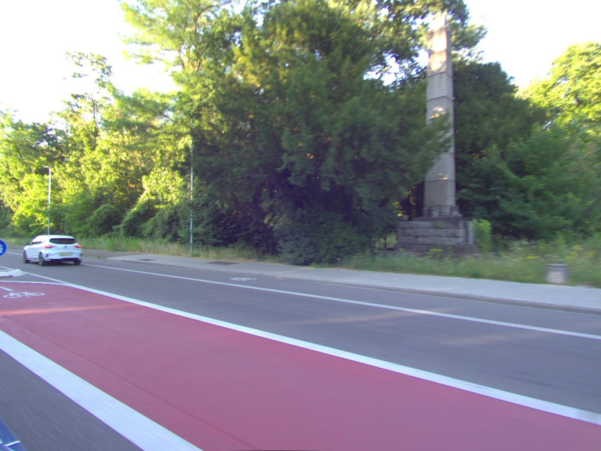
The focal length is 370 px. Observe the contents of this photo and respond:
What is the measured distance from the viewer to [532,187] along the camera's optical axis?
17.4 metres

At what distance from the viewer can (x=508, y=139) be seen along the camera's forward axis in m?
18.8

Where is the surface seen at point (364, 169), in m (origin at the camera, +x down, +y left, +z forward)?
(-2.12, -2.49, 14.80)

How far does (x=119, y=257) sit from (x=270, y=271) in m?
13.9

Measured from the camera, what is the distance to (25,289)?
31.4 ft

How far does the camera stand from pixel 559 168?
1762cm

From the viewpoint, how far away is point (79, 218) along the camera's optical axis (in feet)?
114

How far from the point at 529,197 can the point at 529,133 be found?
16.8 feet

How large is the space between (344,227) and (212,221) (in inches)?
335

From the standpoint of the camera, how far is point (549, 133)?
1698 cm

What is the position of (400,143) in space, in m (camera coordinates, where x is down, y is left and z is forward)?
(-2.88, -3.60, 13.73)

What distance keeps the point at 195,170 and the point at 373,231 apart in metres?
8.99

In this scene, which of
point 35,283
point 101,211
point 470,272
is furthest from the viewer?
point 101,211

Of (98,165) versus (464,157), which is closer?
(464,157)

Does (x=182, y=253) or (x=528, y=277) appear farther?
(x=182, y=253)

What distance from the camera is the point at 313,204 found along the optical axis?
53.6 ft

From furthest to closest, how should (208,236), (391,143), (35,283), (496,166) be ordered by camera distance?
(208,236) > (496,166) > (391,143) > (35,283)

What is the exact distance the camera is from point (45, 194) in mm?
42208

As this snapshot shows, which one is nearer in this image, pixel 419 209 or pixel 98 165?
pixel 419 209

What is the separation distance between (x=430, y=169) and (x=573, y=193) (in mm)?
10035

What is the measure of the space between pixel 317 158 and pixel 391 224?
5.65 metres

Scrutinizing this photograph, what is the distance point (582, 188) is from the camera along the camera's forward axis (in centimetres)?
1762

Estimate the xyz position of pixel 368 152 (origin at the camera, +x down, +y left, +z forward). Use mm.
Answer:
(-2304, -2185, 12226)
